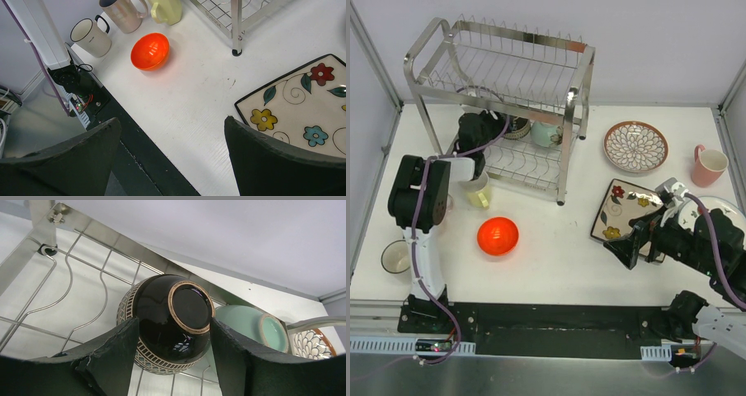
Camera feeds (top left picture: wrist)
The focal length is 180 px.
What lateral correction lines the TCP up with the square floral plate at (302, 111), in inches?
right by 9.6
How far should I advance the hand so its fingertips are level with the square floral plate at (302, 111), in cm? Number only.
11.1
